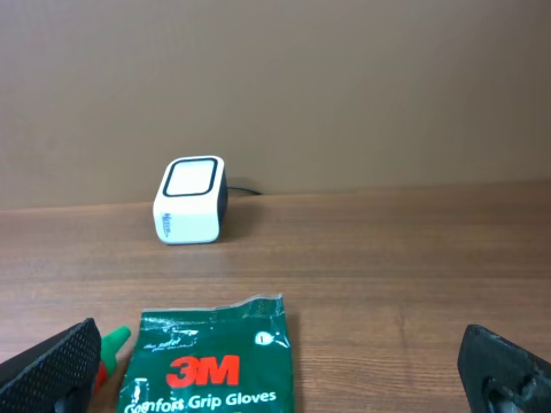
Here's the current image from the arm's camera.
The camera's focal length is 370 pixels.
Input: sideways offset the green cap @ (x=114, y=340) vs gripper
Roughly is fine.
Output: 6 in left
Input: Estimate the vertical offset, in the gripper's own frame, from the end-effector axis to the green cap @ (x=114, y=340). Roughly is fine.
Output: 7 in down
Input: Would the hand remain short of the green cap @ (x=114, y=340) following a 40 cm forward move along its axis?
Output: no
